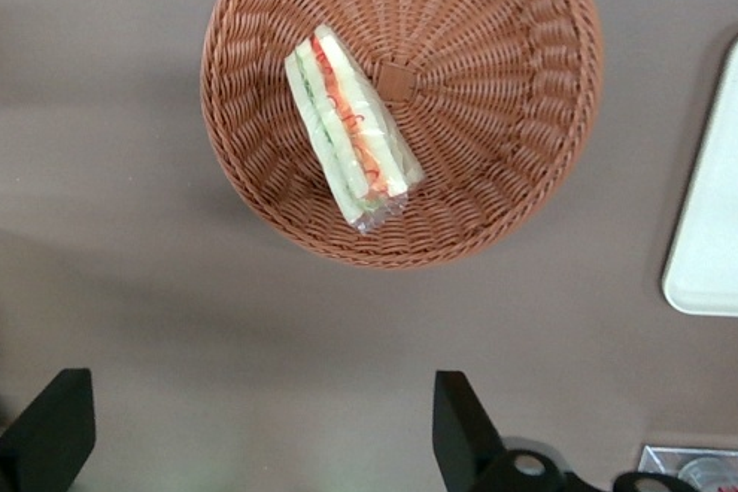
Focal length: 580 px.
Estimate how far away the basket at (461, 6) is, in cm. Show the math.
Physical span ≈ 28.7 cm
Edges: (203, 69), (600, 69)
Span in pixels = 600 − 203 = 397 px
Distance = focal length × physical span / span in pixels = 580 × 28.7 / 397 = 41.9 cm
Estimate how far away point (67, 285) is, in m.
0.562
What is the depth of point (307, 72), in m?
0.430
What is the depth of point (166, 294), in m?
0.562
